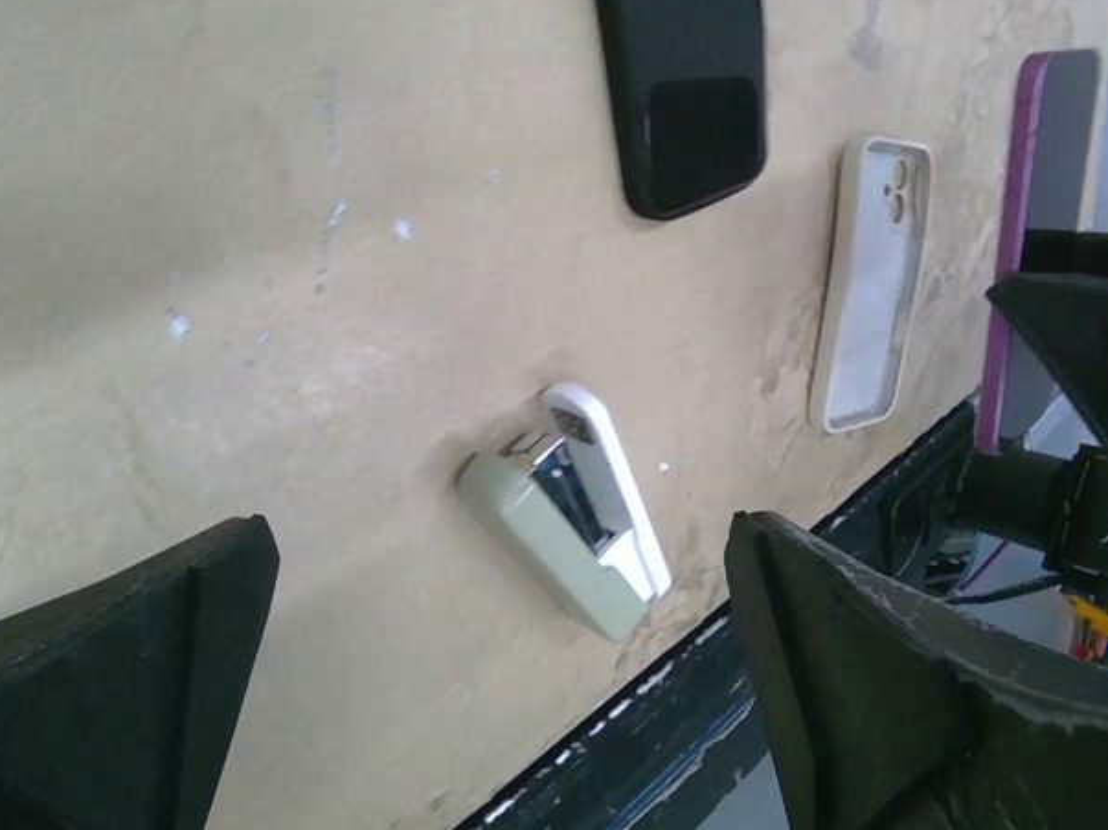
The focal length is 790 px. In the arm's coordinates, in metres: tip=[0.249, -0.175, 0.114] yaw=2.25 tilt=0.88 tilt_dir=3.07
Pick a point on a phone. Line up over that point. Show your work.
Phone: at (680, 22)
Going straight down, the gripper lands at: (282, 417)
Error right in the picture ≈ 0.147 m
Error up in the picture ≈ 0.124 m
Picture right, in the arm's axes = (cos(yaw), sin(yaw)) = (cos(2.25), sin(2.25)) = (-0.628, 0.778)
Picture up, in the arm's axes = (-sin(yaw), cos(yaw)) = (-0.778, -0.628)
Move = error right * picture right + error up * picture up = 0.147 * (-0.628, 0.778) + 0.124 * (-0.778, -0.628) = (-0.189, 0.036) m
Target = tip + move = (0.249, -0.175) + (-0.189, 0.036) = (0.060, -0.139) m
Length of the move = sqrt((-0.189)^2 + 0.036^2) = 0.192 m
Lined up to begin with (within 0.02 m)? 0.192 >= 0.02, so no
